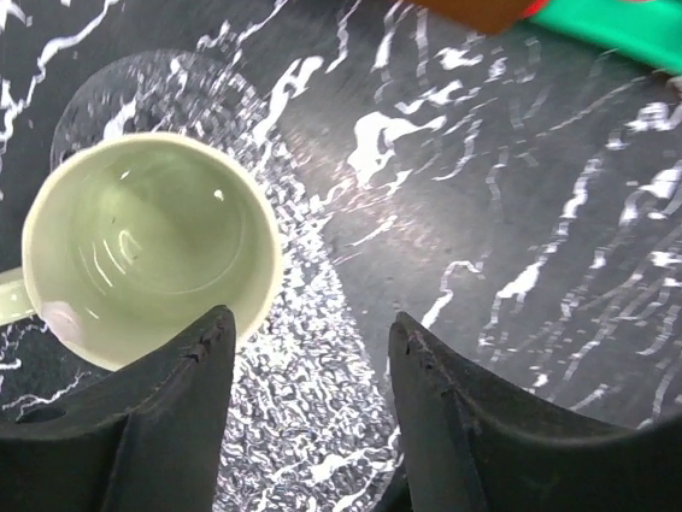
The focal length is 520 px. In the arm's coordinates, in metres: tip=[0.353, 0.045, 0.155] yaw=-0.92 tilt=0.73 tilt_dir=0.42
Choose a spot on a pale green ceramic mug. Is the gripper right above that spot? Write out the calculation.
Pale green ceramic mug: at (147, 248)
Where the gripper would land: (263, 248)
Error right in the picture ≈ -0.056 m
Error up in the picture ≈ 0.005 m
Picture right, in the arm's axes = (cos(yaw), sin(yaw)) = (cos(-0.92), sin(-0.92)) = (0.606, -0.796)
Picture up, in the arm's axes = (-sin(yaw), cos(yaw)) = (0.796, 0.606)
Move = error right × picture right + error up × picture up = -0.056 × (0.606, -0.796) + 0.005 × (0.796, 0.606) = (-0.030, 0.048) m
Goal = tip + move = (0.353, 0.045) + (-0.030, 0.048) = (0.323, 0.093) m
Distance to move = √((-0.030)² + 0.048²) = 0.057 m
Lined up (within 0.02 m)? 0.057 ≥ 0.02, so no
